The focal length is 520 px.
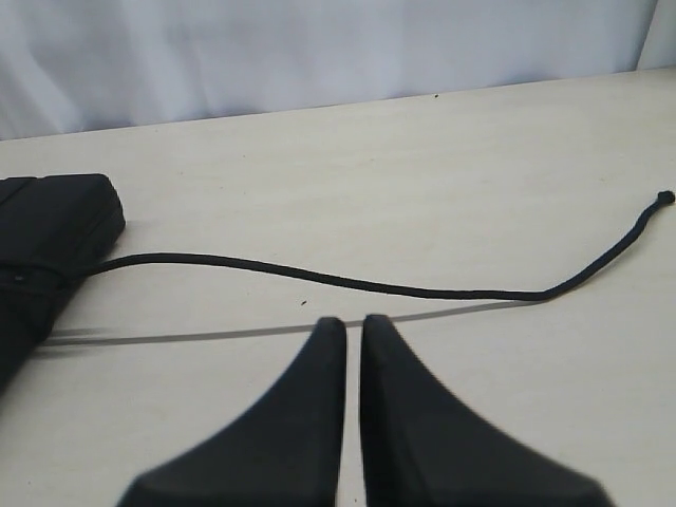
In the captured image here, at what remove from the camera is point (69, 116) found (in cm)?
70.3

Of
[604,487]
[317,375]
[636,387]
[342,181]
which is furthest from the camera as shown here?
[342,181]

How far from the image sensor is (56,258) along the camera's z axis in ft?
1.249

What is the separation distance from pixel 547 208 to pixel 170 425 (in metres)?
0.350

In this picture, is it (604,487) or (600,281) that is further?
(600,281)

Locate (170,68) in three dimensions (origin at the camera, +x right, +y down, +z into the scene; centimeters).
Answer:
(-21.3, -21.1, 67.2)

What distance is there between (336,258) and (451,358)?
13.6cm

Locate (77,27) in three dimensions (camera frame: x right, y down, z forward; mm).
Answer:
(-316, -249, 640)

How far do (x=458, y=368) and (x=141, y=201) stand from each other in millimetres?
371

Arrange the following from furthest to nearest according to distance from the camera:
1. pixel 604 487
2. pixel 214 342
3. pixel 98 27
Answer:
pixel 98 27 > pixel 214 342 > pixel 604 487

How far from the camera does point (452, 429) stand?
0.230 feet

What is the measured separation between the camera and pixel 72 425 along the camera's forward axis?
0.327m

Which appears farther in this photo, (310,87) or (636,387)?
(310,87)

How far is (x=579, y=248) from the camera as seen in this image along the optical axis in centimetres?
41.4

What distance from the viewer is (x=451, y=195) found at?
1.620 feet

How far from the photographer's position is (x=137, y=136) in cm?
67.8

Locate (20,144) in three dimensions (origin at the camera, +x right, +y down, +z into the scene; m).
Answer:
(-0.419, -0.117, 0.696)

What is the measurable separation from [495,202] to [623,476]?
10.24 inches

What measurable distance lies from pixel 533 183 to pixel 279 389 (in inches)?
18.30

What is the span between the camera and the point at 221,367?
353mm

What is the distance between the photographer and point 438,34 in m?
0.660

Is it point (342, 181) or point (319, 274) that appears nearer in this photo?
point (319, 274)

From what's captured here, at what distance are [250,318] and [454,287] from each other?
155 mm
